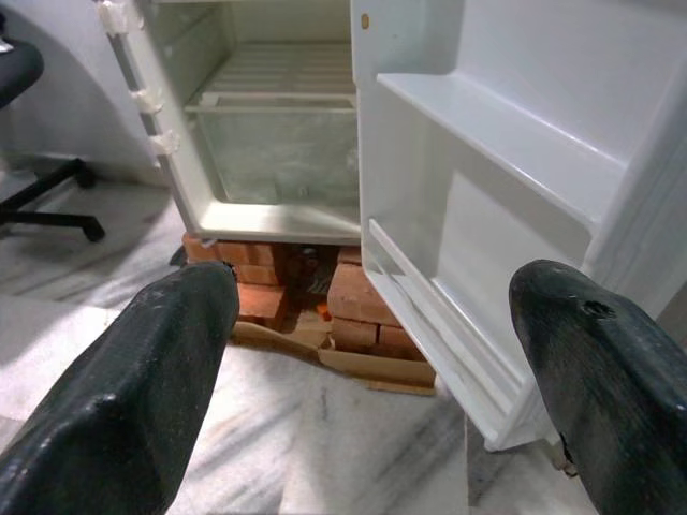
The distance between the lens and the spot at pixel (44,278) is 110.6 centimetres.
The z-distance from the camera to the spot at pixel (172,166) is 75.9 centimetres.
The spot at pixel (669,158) sits 23.1 centimetres from the camera.
The distance from the spot at pixel (429,348) to the spot at pixel (446,327) is 3.6 centimetres.
The spot at pixel (429,348) sits 57.7 centimetres from the camera.
